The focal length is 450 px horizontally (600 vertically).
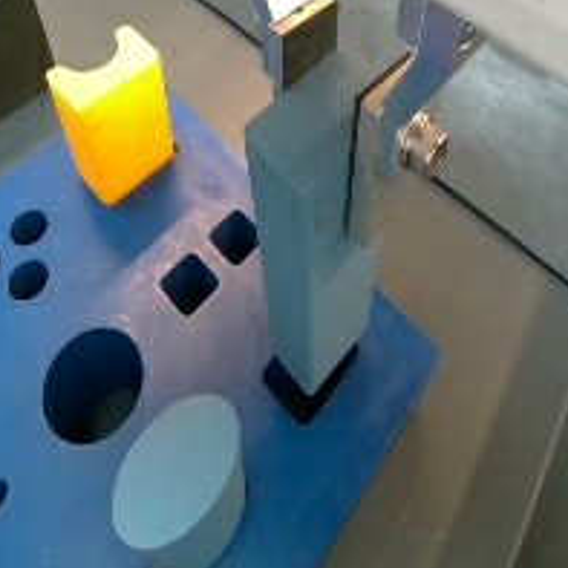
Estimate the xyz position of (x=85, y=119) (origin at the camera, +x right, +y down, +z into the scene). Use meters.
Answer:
(-0.093, -0.058, 0.215)

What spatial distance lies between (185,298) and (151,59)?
0.095 meters

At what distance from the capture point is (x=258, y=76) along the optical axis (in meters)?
0.384

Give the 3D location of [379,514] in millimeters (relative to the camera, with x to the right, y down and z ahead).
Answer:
(50, 90, 233)

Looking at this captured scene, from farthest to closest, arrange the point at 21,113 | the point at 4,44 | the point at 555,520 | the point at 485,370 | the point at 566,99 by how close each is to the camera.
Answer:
the point at 21,113 → the point at 4,44 → the point at 566,99 → the point at 485,370 → the point at 555,520

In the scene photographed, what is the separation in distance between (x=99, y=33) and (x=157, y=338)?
281 millimetres

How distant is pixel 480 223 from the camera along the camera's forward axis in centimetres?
32.3

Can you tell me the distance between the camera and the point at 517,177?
31.2 centimetres

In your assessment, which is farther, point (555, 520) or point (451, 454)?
point (451, 454)

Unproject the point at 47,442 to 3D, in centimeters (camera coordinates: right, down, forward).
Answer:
(-9.9, 5.0, 19.4)

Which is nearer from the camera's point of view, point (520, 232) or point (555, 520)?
point (555, 520)

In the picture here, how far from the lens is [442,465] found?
0.805ft

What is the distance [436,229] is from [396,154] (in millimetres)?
218

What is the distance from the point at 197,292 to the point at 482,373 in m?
0.175

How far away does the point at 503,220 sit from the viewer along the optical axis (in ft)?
1.038

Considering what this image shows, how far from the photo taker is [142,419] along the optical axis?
200 millimetres

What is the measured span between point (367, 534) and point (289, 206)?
0.156 meters

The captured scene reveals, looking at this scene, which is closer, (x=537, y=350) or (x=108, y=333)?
(x=108, y=333)

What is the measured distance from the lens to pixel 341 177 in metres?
0.130

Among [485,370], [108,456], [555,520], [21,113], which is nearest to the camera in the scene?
[108,456]

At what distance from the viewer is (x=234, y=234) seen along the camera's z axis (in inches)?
10.37

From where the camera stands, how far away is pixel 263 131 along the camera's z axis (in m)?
0.129

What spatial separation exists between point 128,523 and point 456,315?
223 millimetres
